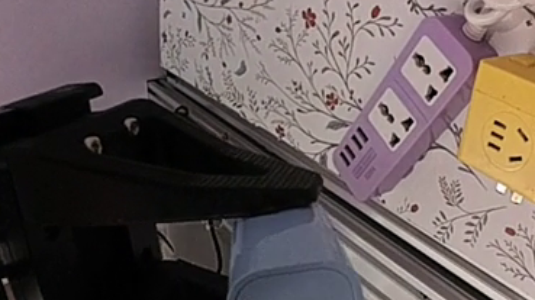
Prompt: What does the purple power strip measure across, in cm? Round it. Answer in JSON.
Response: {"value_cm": 5}

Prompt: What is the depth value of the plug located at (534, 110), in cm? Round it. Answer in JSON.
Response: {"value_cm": 22}

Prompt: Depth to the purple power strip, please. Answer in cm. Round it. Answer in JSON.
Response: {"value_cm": 31}

